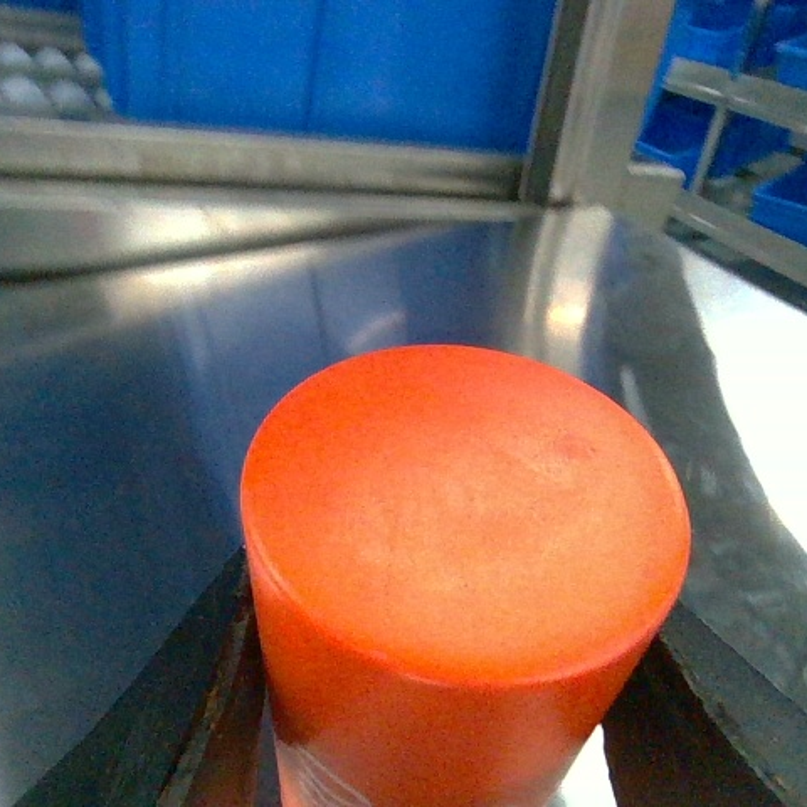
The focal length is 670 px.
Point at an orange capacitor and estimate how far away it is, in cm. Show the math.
Position in the image: (466, 525)
Opposite edges: (251, 575), (683, 575)
Apparent size = 683 - 251 = 432 px
Real size ~ 4.3 cm
Depth = focal length * real size / apparent size = 670 * 4.3 / 432 = 6.7 cm
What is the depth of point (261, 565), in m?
0.064
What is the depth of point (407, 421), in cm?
7.3
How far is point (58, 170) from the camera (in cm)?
39.3
